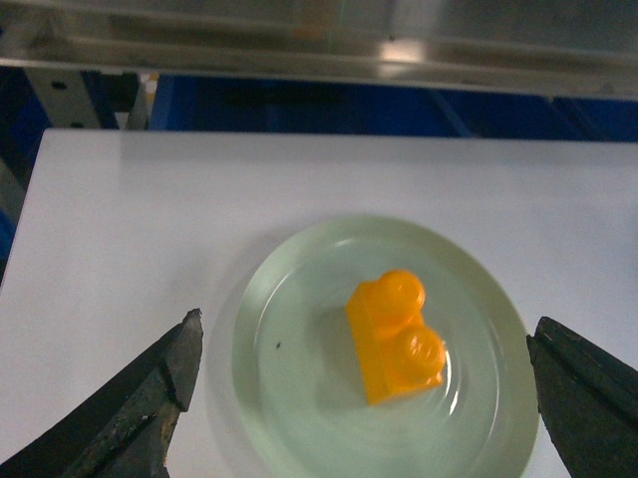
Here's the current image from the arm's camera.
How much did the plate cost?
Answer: The photo can't show what the plate cost.
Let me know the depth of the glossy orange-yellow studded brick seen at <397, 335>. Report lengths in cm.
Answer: 20.7 centimeters
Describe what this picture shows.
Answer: An orange toy brick with two round studs sits on a pale green plate on a white surface, with dark gripper fingers at the left and right edges.
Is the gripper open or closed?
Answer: The gripper is open.
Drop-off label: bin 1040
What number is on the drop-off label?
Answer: The drop-off label says bin 1040.
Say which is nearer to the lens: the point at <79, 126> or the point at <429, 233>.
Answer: the point at <429, 233>
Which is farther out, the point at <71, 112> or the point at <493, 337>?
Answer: the point at <71, 112>
